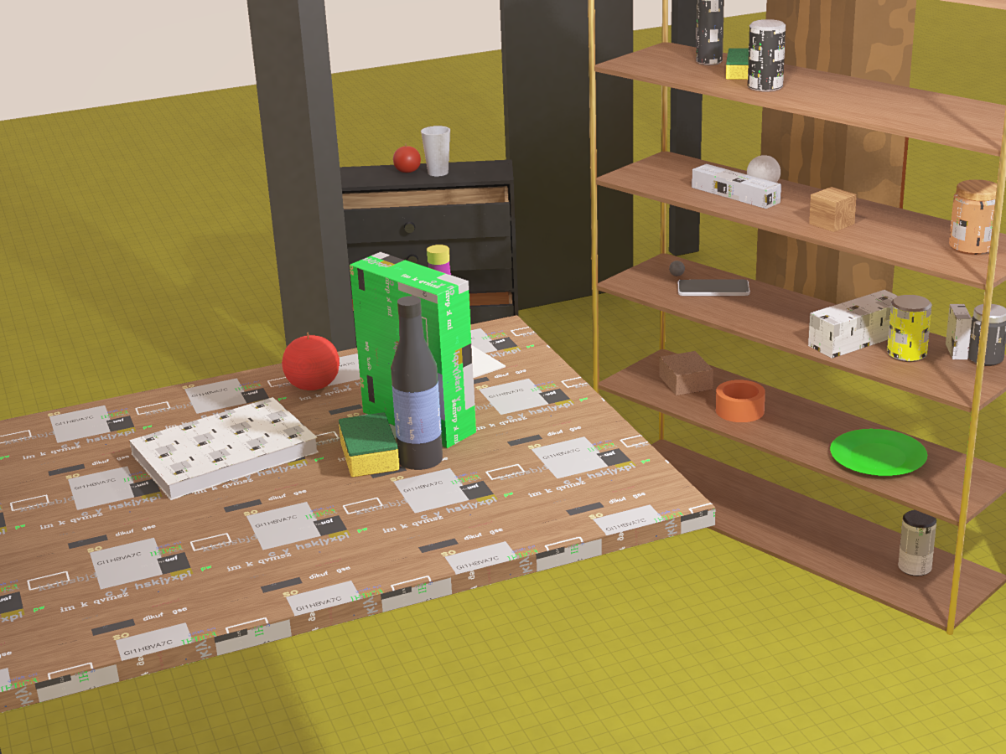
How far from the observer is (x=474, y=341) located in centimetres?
235.9

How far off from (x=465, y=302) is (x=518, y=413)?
21.7 cm

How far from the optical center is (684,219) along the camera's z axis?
15.142 ft

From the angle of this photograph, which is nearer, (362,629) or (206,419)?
(206,419)

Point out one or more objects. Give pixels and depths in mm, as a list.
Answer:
- bottle (415, 392): 1960 mm
- box (439, 333): 1982 mm

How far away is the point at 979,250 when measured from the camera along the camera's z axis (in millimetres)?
2710

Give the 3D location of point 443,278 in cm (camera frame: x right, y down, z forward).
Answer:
(-7.8, -13.0, 200.4)

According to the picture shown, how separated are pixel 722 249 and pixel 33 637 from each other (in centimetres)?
329.5

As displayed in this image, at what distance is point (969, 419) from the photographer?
3.674m

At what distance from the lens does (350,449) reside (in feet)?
6.530

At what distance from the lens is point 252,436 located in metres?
2.062

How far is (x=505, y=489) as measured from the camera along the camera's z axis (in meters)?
1.958

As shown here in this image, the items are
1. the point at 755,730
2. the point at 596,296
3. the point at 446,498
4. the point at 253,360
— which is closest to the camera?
the point at 446,498

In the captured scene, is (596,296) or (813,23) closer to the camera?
(596,296)

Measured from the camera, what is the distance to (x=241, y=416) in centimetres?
211.5

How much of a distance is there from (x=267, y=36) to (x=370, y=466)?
1.695 meters

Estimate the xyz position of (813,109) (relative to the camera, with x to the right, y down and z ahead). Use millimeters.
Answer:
(558, -481, 2737)

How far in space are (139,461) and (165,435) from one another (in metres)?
0.050
